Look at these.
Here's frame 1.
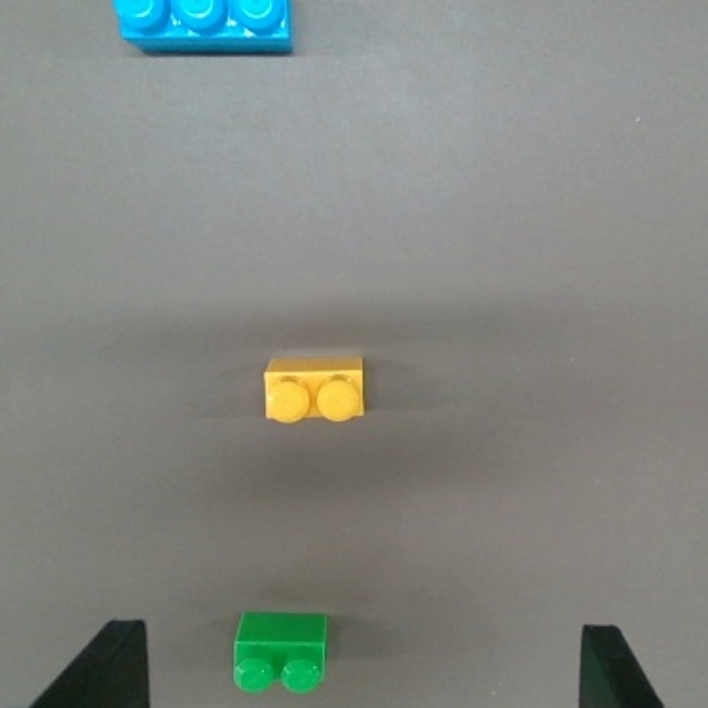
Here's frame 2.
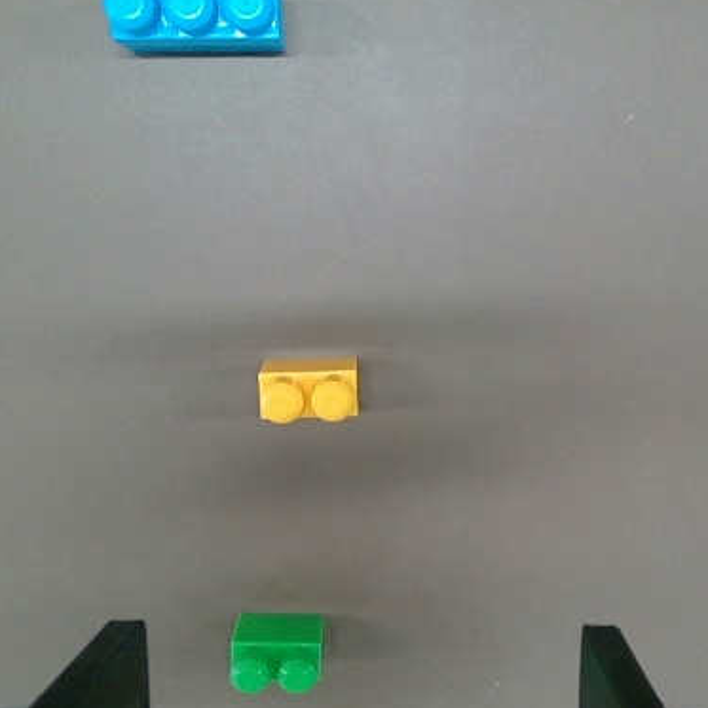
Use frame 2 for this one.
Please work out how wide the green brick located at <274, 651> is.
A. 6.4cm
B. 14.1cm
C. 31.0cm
A. 6.4cm
